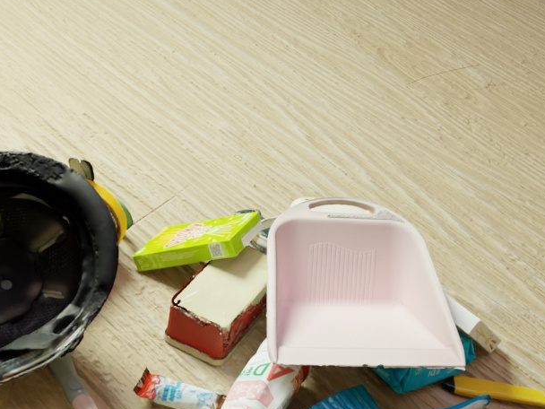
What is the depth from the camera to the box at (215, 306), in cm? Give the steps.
Opposite edges: (259, 250), (180, 349)
Physical span across the view: about 15.9 cm
Apparent span = sqrt((259 - 180)^2 + (349 - 250)^2) = 127 px
Focal length: about 820 px
Distance = focal length * physical span / apparent span = 820 * 15.9 / 127 = 102.7 cm
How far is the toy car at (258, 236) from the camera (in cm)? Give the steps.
Opposite edges: (256, 209), (256, 249)
Physical span across the view: about 5.9 cm
Apparent span = 249 - 209 = 40 px
Distance = focal length * physical span / apparent span = 820 * 5.9 / 40 = 121.0 cm
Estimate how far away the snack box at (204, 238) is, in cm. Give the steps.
Opposite edges: (133, 257), (255, 234)
Physical span across the view: about 16.3 cm
Apparent span = sqrt((255 - 133)^2 + (257 - 234)^2) = 124 px
Distance = focal length * physical span / apparent span = 820 * 16.3 / 124 = 107.8 cm
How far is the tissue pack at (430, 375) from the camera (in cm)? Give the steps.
Opposite edges: (383, 380), (473, 342)
Physical span across the view: about 12.7 cm
Apparent span = sqrt((473 - 383)^2 + (380 - 342)^2) = 98 px
Distance = focal length * physical span / apparent span = 820 * 12.7 / 98 = 106.3 cm
